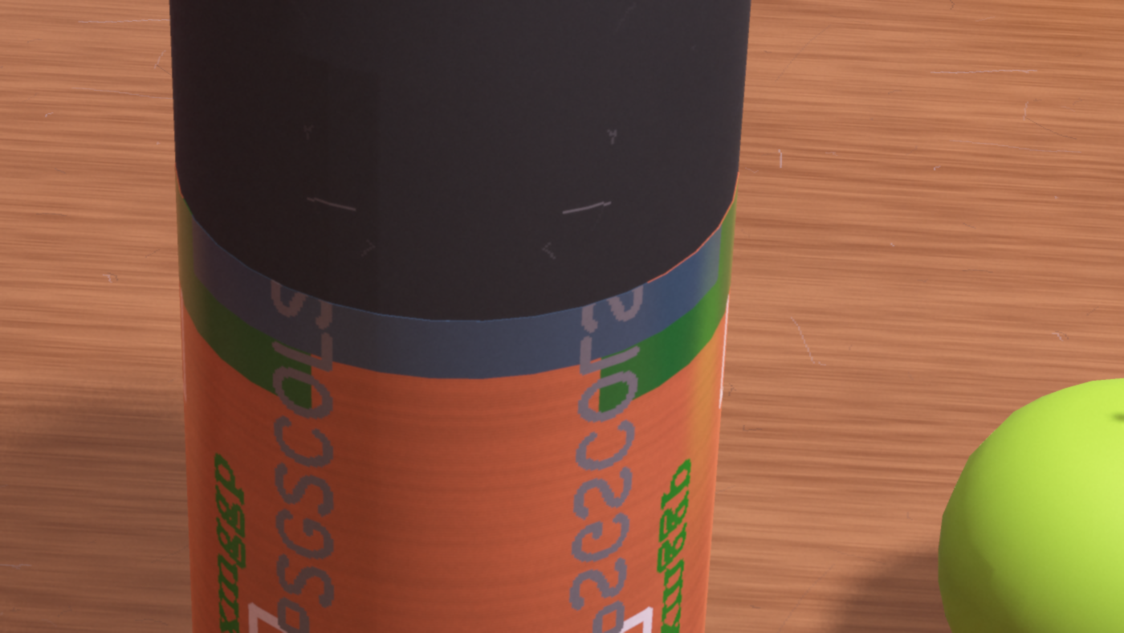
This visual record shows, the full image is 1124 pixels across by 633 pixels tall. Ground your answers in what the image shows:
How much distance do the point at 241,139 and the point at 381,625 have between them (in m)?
0.074

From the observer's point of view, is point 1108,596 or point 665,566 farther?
point 1108,596

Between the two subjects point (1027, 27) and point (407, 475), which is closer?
point (407, 475)

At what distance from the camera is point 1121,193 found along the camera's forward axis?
0.742 m

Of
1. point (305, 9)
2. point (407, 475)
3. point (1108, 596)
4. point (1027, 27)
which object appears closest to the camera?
point (305, 9)

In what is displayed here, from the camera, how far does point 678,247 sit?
17.78 inches

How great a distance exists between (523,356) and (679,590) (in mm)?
61

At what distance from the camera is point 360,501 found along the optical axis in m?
0.461

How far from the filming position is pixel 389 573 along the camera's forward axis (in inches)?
18.38

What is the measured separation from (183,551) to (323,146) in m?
0.219

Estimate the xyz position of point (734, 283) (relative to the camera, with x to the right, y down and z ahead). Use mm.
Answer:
(35, -7, 711)

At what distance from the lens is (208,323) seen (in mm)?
464

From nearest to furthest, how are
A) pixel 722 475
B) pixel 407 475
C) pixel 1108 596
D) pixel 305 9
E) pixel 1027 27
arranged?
pixel 305 9 < pixel 407 475 < pixel 1108 596 < pixel 722 475 < pixel 1027 27

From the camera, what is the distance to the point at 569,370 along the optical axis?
0.450 m

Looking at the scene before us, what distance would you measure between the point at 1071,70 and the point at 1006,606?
0.769 ft

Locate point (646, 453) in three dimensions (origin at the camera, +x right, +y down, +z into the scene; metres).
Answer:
(0.011, 0.018, 0.467)

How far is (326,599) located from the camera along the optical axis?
0.473 m

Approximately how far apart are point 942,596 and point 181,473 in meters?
0.150

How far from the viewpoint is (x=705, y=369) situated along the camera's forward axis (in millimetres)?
473

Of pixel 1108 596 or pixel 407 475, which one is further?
pixel 1108 596

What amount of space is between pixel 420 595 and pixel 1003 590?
0.141 meters

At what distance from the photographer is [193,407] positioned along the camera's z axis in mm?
481

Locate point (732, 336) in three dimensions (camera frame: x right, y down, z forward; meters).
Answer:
(0.034, 0.004, 0.695)
